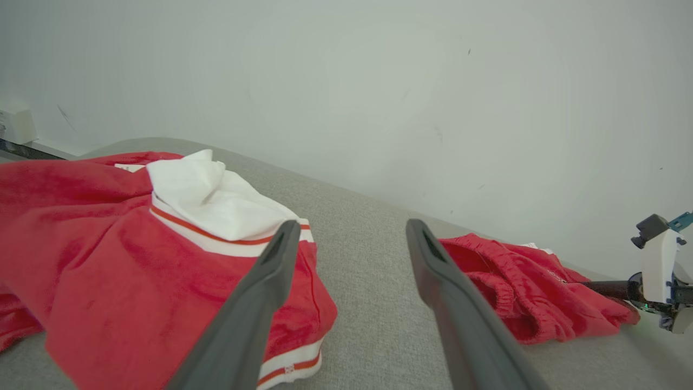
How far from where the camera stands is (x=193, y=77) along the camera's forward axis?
564mm

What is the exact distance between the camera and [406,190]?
2.197ft

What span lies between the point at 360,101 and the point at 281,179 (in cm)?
31.1

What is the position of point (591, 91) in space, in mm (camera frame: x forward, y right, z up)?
(536, 515, 246)

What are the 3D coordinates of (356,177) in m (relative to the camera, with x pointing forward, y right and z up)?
(0.658, 0.022, 0.075)

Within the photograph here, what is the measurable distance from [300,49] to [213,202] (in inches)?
18.22

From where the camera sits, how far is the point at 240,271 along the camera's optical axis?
15.9 cm

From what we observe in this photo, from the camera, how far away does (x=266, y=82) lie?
561 millimetres

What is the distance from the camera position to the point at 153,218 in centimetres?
15.7

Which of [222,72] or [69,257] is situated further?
[222,72]

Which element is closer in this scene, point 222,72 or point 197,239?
point 197,239

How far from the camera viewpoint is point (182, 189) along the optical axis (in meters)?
0.173

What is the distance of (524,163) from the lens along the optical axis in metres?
0.618

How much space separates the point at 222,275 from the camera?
155mm

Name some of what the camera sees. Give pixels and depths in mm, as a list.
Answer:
- shorts (514, 281): 220 mm
- crumpled garment (108, 244): 132 mm

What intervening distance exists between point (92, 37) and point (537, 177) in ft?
3.483

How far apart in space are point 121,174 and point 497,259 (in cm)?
33.5

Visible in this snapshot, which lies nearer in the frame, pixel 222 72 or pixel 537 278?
pixel 537 278
